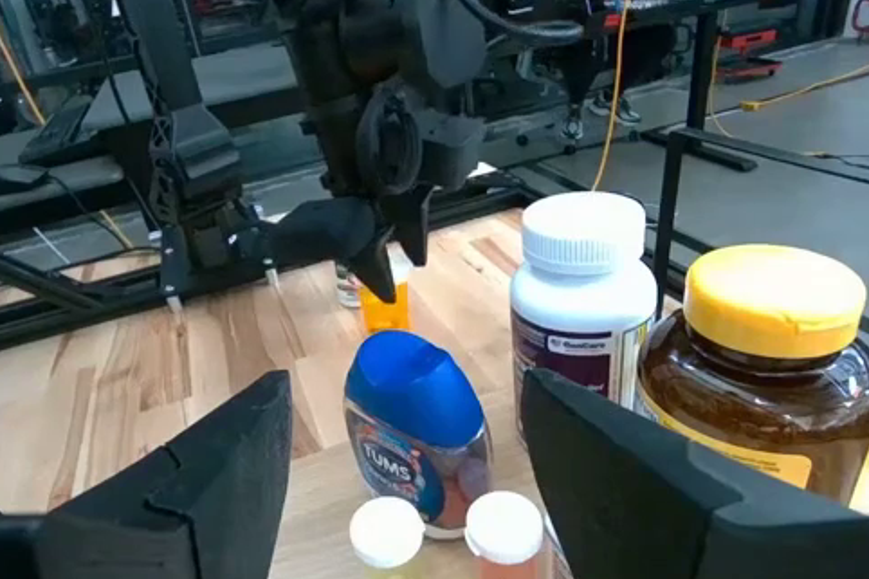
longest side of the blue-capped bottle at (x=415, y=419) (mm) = 94
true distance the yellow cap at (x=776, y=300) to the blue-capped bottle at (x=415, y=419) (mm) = 127
